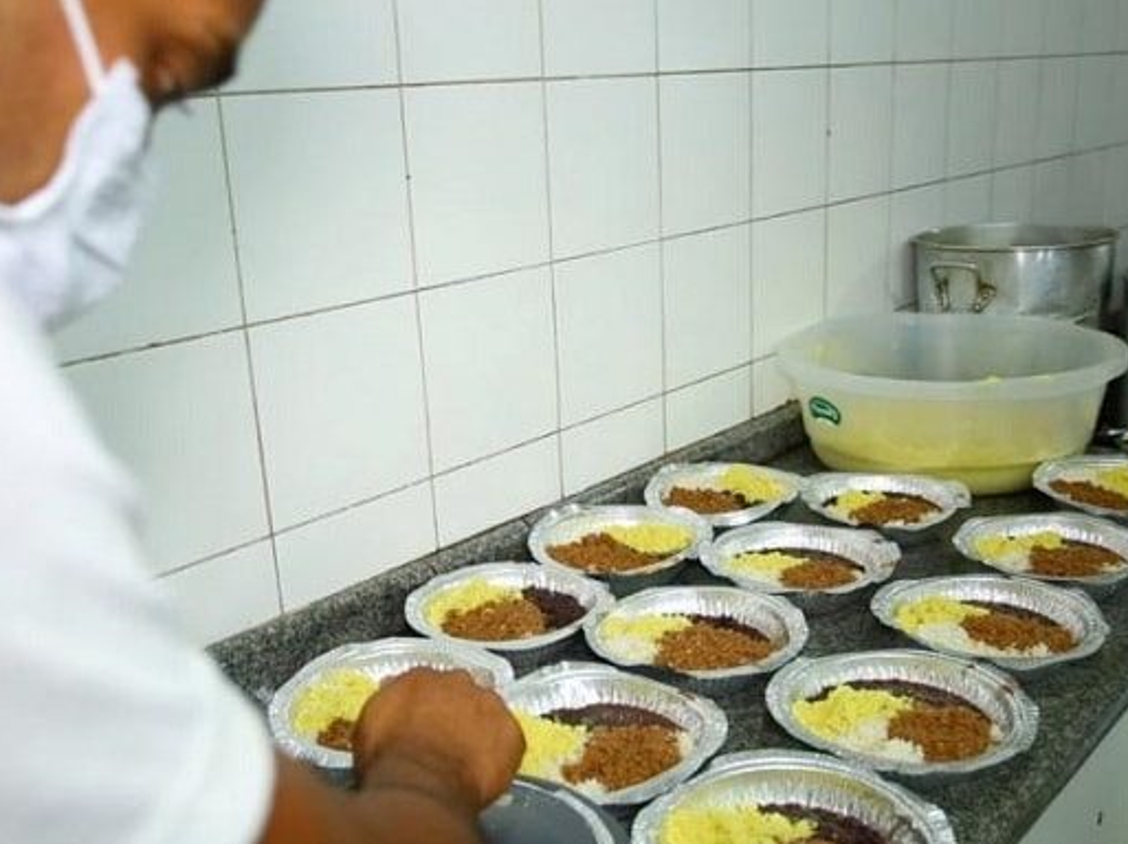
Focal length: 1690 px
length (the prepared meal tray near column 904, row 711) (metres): 0.22
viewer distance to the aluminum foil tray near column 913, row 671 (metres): 1.45
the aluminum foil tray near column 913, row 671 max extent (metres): 0.23
